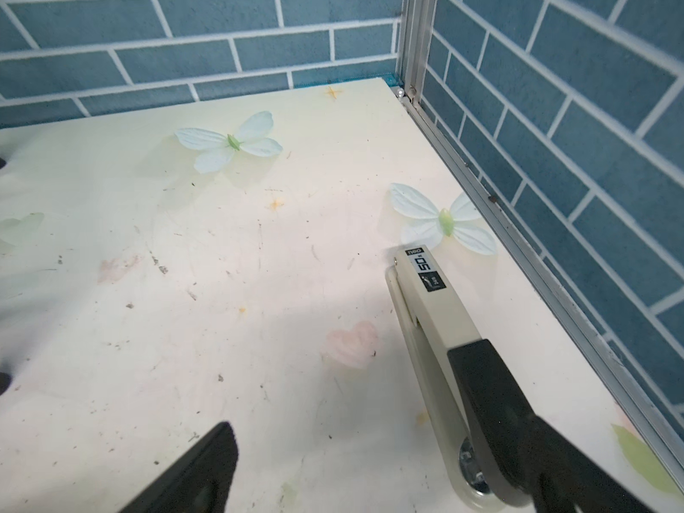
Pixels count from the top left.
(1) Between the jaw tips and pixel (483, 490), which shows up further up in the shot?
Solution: the jaw tips
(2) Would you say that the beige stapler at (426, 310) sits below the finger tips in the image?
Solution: no
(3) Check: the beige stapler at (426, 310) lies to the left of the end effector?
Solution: no
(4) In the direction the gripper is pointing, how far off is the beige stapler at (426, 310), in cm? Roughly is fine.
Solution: 8 centimetres
